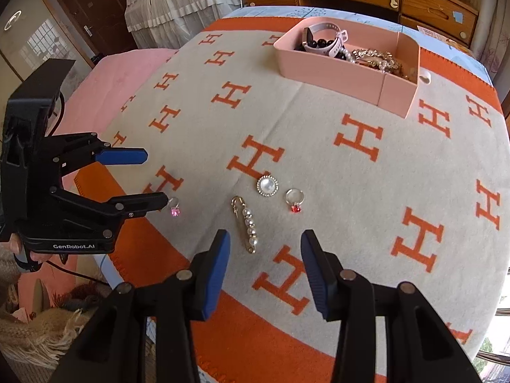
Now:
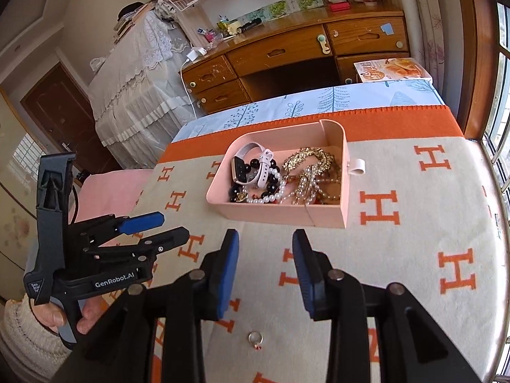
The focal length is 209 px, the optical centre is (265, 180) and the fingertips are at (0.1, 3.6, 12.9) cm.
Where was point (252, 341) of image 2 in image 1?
[290, 200]
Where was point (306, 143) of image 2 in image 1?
[375, 46]
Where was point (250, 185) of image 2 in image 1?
[320, 51]
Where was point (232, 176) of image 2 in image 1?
[302, 40]
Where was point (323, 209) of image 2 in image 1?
[399, 83]
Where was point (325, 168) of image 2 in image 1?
[394, 67]
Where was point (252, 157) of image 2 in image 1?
[321, 36]
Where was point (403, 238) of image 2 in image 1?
[451, 149]
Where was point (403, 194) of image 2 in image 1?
[453, 119]
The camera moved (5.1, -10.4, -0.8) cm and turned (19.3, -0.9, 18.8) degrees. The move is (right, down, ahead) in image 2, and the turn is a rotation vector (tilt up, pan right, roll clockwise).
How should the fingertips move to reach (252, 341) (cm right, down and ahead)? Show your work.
Match in image 1: (290, 200)
Lens distortion: too large to triangulate
Depth ≈ 17.5 cm
Right of the camera ≈ -1.3 cm
Down from the camera ≈ 17.2 cm
Offset = (right, down, depth) − fingertips = (-1.3, 17.2, 17.5) − (0.1, 3.6, 12.9) = (-1.4, 13.6, 4.6) cm
If I closed now, would that point be between the fingertips? no
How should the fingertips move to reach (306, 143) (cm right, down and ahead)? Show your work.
Match in image 1: (375, 46)
Lens distortion: too large to triangulate
Depth ≈ 30.5 cm
Right of the camera ≈ 6.1 cm
Down from the camera ≈ -5.6 cm
Offset = (right, down, depth) − fingertips = (6.1, -5.6, 30.5) − (0.1, 3.6, 12.9) = (6.0, -9.2, 17.6) cm
If I closed now, would that point be between the fingertips? no
